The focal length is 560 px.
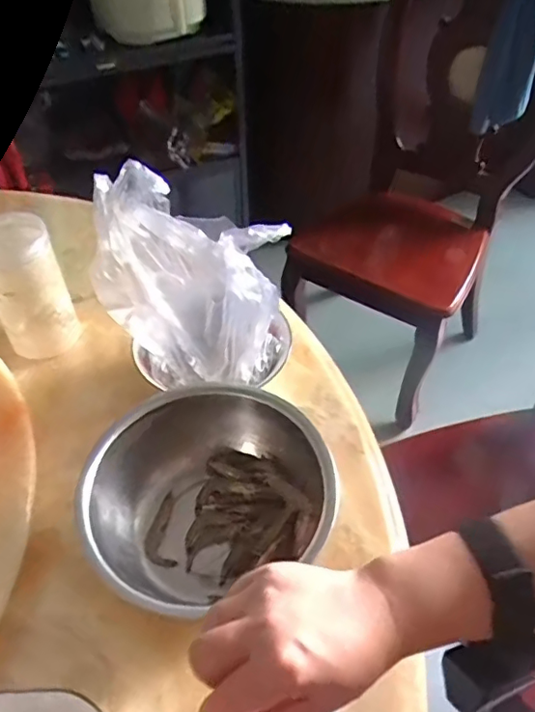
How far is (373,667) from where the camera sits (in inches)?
11.67

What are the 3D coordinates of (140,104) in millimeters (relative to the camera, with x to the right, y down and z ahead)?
(-382, -756, 1669)

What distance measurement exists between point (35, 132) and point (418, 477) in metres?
1.350

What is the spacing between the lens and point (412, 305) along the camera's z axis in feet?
4.290

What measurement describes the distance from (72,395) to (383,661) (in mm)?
463

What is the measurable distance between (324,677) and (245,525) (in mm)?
226

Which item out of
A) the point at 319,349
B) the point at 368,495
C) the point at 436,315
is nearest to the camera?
the point at 368,495

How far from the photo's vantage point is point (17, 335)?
2.111 feet

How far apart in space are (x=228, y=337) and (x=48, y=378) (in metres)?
0.259

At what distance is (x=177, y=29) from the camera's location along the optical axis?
1.369 m

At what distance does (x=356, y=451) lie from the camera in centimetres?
57.5

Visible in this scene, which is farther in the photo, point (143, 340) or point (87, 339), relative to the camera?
point (87, 339)

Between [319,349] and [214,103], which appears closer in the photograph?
[319,349]

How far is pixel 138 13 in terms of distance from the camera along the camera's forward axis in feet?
4.660

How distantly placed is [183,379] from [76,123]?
4.093ft

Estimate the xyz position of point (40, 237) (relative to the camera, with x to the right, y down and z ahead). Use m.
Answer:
(-0.246, -0.128, 0.602)

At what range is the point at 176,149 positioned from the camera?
158.9cm

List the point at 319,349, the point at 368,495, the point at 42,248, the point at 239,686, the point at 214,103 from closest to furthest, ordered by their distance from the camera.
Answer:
the point at 239,686
the point at 368,495
the point at 42,248
the point at 319,349
the point at 214,103

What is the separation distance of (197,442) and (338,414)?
0.537ft

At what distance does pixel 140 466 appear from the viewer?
51.4 cm

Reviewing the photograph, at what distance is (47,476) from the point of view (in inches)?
22.10

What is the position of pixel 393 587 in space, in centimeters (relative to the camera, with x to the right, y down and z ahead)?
(7.2, 13.2, 31.7)

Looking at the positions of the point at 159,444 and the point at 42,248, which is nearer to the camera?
the point at 159,444
